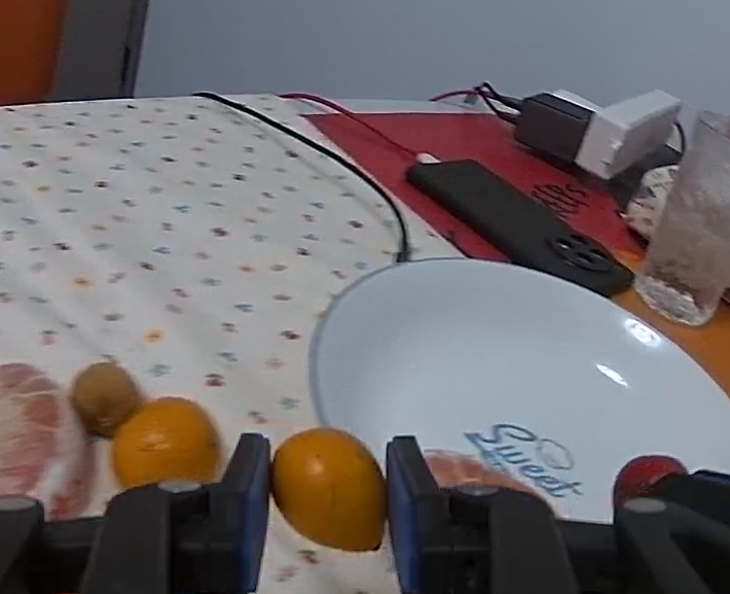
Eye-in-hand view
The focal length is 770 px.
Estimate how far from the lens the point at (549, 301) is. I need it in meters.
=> About 0.379 m from the camera.
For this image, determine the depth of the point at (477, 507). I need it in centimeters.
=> The point at (477, 507) sits about 10.8 cm away.
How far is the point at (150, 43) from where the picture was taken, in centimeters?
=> I'd say 187.4 cm.
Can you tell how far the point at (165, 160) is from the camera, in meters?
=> It's about 0.466 m away.
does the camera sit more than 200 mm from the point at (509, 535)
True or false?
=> False
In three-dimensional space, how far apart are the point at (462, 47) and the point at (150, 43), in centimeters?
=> It comes to 110.6 cm.
